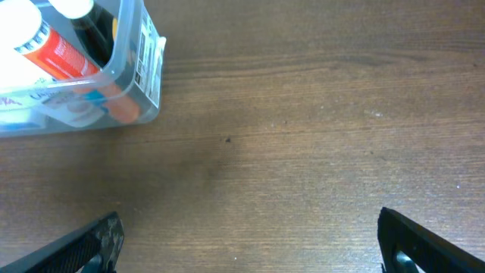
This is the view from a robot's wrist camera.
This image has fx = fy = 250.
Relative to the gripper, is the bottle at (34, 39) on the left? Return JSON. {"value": true}
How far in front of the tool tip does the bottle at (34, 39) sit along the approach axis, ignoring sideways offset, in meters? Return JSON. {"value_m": 0.087}
